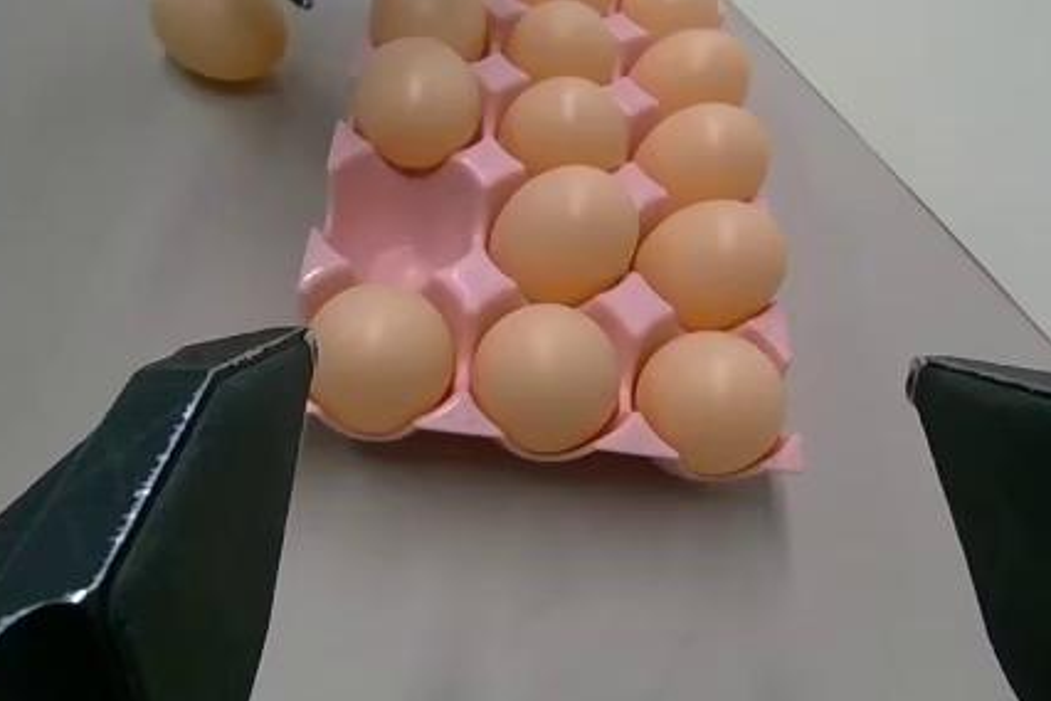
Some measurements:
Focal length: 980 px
width of the egg at (716,257) ... 4.0 centimetres
the egg at (716,257) depth from viewpoint ... 27.3 centimetres
